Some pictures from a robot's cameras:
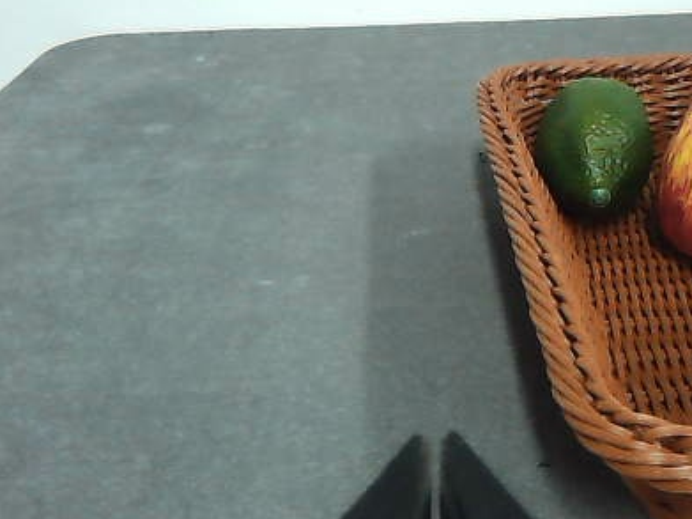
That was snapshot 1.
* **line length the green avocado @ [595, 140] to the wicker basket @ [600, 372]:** 16.8 centimetres
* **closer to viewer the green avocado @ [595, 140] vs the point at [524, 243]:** The point at [524, 243]
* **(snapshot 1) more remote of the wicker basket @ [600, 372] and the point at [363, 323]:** The point at [363, 323]
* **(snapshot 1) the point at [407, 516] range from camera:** 9.5 centimetres
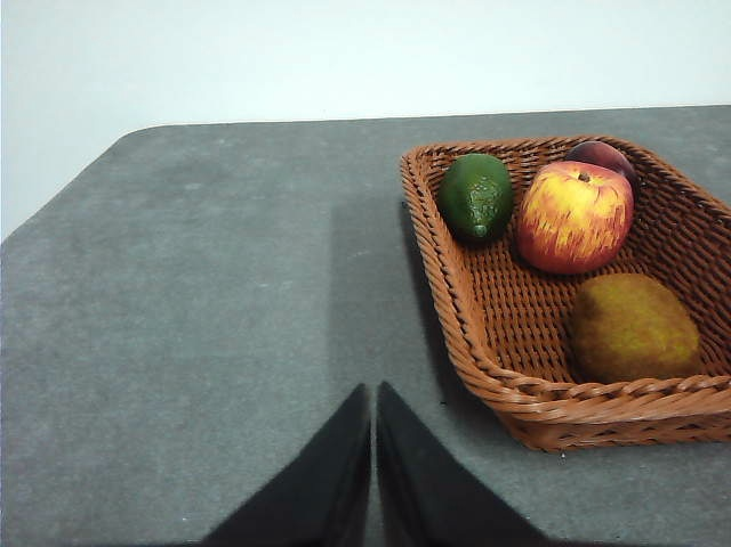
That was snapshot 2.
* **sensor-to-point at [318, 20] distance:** 62.0 centimetres
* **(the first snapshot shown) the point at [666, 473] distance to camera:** 18.8 centimetres
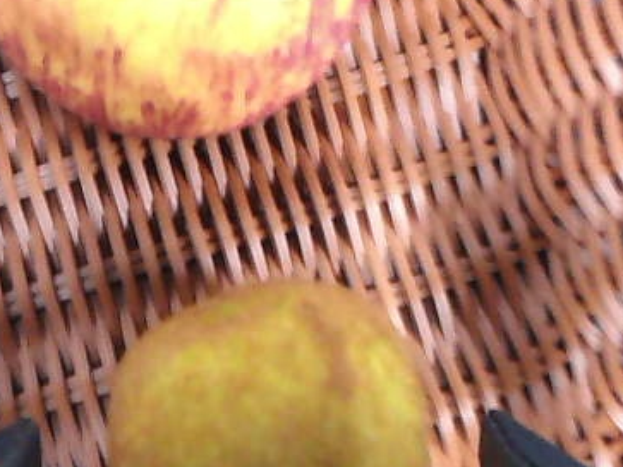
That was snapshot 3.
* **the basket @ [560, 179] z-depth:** 16.3 centimetres
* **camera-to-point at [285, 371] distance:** 11.3 centimetres
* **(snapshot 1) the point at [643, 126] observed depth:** 36.2 centimetres
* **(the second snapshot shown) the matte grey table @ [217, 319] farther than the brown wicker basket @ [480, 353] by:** 12.2 centimetres
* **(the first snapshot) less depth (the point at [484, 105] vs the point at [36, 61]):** The point at [484, 105]
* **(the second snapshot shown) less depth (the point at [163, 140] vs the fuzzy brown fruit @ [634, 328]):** The fuzzy brown fruit @ [634, 328]
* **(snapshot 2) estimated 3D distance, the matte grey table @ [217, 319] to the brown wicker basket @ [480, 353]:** 18.9 centimetres
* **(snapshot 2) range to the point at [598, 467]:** 24.0 centimetres
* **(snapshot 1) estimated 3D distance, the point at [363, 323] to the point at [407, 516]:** 24.7 centimetres
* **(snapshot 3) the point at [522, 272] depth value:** 16.9 centimetres
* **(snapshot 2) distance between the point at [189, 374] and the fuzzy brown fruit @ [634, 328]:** 23.3 centimetres
